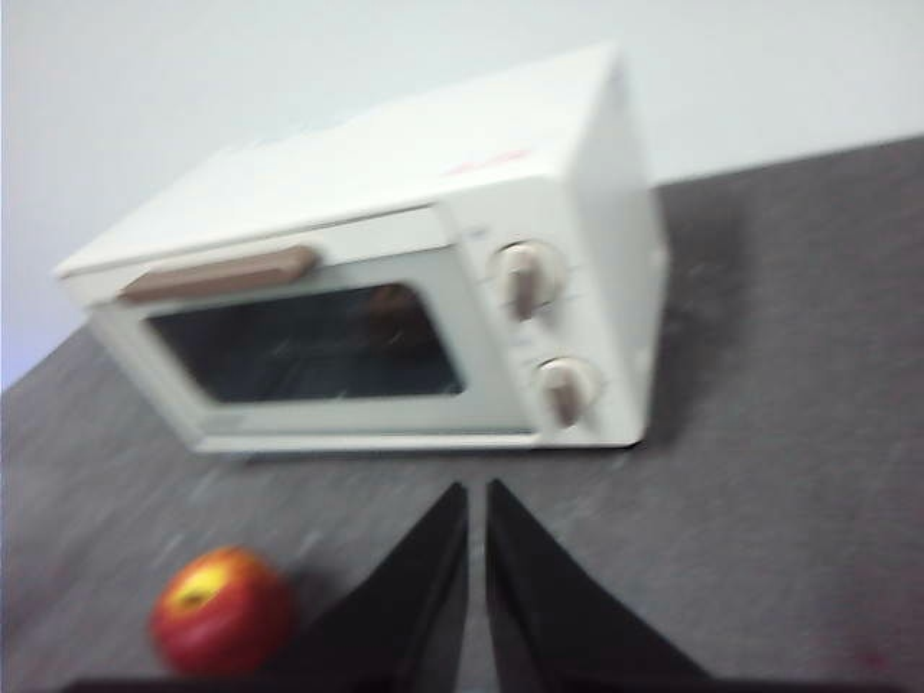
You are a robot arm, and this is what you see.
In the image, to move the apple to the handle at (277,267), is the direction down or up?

up

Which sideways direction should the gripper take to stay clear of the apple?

right

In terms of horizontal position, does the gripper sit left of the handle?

No.

